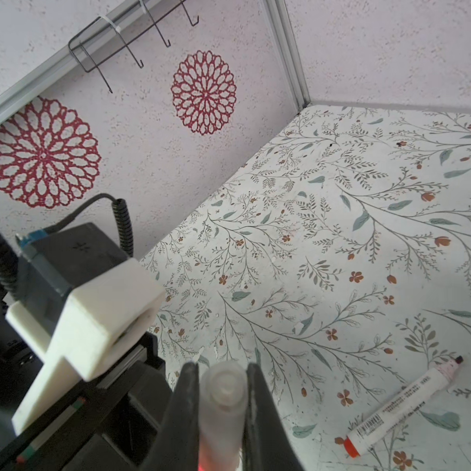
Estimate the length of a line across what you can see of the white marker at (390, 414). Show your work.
Real span ≈ 13.2 cm
Endpoints: (347, 450), (462, 358)
Span in pixels = √((462 - 347)² + (450 - 358)²) = 147 px
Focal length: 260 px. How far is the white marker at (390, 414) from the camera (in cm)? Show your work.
Distance from the camera = focal length × real span / span in pixels = 260 × 13.2 / 147 = 23.3 cm
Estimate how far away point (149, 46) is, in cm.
54.2
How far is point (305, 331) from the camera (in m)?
0.331
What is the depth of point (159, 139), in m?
0.622
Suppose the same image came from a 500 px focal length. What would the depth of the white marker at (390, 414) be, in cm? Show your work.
Distance from the camera = focal length × real span / span in pixels = 500 × 13.2 / 147 = 44.9 cm
